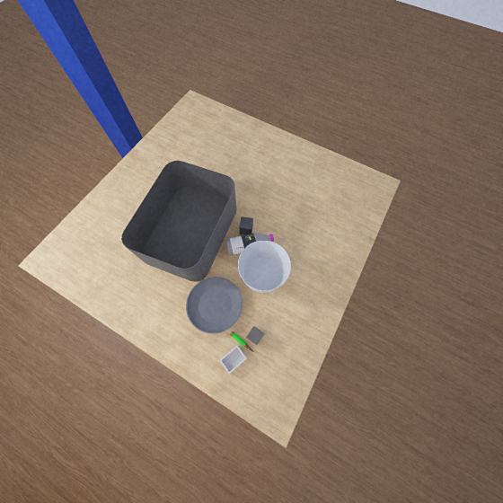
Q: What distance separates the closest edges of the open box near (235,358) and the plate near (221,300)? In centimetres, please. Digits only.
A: 6
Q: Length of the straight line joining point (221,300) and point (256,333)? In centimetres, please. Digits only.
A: 18
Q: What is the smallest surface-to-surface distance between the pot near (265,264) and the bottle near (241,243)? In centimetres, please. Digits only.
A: 2
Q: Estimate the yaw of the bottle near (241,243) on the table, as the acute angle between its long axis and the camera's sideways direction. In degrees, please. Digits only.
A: 14
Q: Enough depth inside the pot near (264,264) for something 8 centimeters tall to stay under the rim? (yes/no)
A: yes
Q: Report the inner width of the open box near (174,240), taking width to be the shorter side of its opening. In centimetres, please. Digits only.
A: 28
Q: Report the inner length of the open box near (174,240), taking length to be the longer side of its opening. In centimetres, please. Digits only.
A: 39
